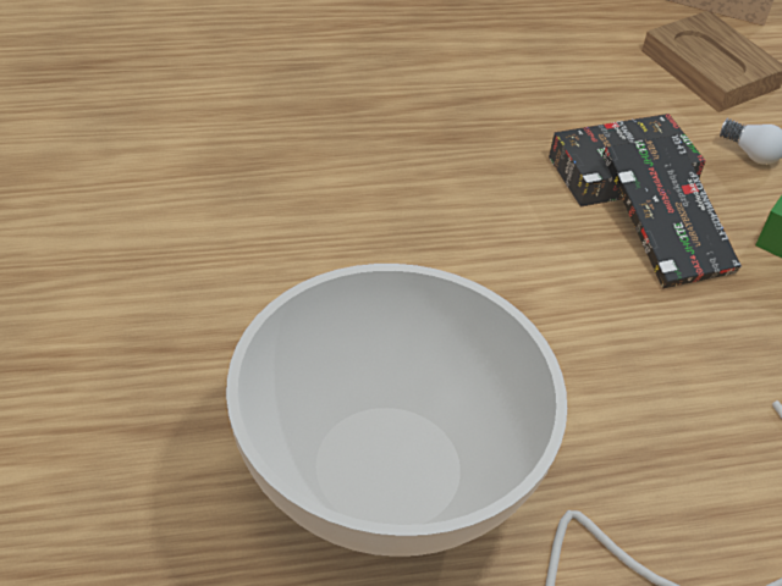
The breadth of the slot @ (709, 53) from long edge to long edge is 26 millimetres.
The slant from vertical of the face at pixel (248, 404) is 18°.
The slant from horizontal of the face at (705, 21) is 0°.
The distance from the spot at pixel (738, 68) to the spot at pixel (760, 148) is 79 millimetres.
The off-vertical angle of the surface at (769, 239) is 0°.
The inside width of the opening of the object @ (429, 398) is 121 millimetres.
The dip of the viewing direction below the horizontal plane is 47°.
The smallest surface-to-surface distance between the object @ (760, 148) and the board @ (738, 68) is 23 millimetres.
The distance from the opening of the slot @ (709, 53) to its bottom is 3 millimetres.
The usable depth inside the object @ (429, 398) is 55 millimetres.
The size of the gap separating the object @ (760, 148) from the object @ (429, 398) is 235 millimetres.
